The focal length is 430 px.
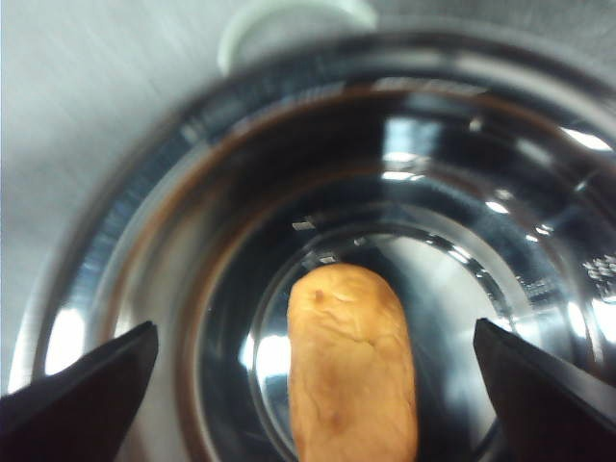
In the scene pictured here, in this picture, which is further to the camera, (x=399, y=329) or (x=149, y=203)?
(x=399, y=329)

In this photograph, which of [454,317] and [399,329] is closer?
[399,329]

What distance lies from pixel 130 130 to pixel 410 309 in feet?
0.760

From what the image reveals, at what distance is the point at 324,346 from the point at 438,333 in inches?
3.29

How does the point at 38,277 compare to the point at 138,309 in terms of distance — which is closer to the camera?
the point at 138,309

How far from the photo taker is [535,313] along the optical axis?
20.0cm

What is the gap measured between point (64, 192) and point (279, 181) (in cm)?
19.4

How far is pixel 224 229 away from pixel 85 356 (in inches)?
4.06

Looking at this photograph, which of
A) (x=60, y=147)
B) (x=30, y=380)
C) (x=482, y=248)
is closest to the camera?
(x=30, y=380)

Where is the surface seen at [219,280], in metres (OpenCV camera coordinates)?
(-0.046, 0.024, 0.207)

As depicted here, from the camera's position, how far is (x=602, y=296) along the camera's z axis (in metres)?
0.166

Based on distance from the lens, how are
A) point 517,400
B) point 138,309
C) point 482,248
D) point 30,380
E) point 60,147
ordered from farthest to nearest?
point 60,147
point 482,248
point 138,309
point 30,380
point 517,400

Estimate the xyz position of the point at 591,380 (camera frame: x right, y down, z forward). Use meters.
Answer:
(0.056, 0.031, 0.088)

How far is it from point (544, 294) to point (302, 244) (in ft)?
0.376

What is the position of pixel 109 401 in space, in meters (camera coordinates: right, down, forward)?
(-0.042, 0.035, 0.088)

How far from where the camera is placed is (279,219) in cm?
21.3

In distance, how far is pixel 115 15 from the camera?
0.343 metres

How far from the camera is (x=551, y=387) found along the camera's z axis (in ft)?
0.277

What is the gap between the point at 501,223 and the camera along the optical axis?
0.198 meters

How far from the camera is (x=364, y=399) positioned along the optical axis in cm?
16.2

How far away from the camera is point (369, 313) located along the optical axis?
0.567 ft

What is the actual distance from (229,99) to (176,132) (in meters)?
0.023

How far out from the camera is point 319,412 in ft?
0.535
